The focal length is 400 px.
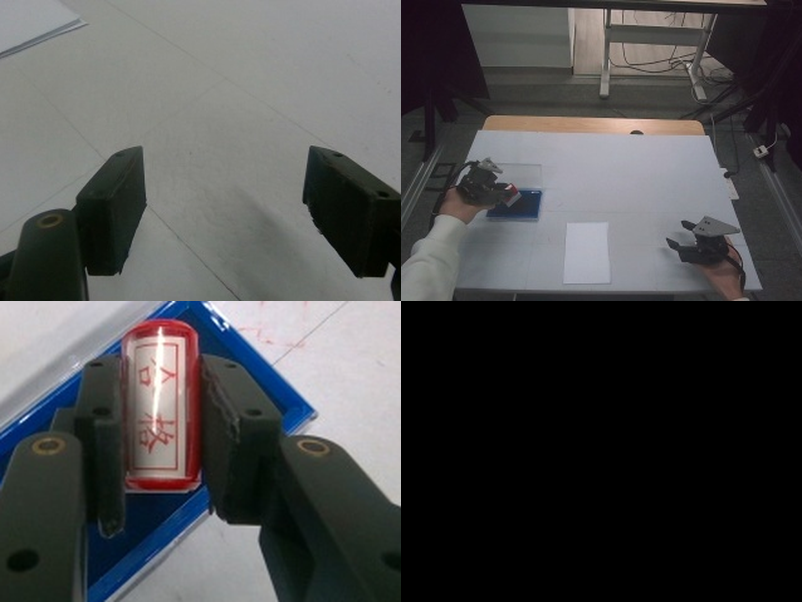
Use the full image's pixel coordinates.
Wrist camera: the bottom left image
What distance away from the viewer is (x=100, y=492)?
0.285ft

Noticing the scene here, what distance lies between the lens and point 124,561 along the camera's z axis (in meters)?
0.16

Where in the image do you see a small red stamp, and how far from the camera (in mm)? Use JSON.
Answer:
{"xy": [160, 403], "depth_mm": 104}

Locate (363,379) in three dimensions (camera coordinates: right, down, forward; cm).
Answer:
(7.9, -3.6, 20.8)

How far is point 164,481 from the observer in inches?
4.12

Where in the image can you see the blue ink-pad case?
(278, 394)

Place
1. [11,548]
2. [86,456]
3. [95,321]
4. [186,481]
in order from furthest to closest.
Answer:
[95,321]
[186,481]
[86,456]
[11,548]

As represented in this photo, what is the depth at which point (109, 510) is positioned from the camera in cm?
8.9

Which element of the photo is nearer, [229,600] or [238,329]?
[229,600]

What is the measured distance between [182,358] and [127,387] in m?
0.02

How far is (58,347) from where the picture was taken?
185mm

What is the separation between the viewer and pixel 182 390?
0.11 m

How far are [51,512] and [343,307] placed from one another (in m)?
0.20

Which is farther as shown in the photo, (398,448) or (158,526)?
(398,448)

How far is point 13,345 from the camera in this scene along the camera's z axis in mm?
181

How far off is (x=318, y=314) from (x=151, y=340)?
134 millimetres

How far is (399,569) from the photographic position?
0.06m

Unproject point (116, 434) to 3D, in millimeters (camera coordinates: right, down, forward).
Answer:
(-18, -4, 83)
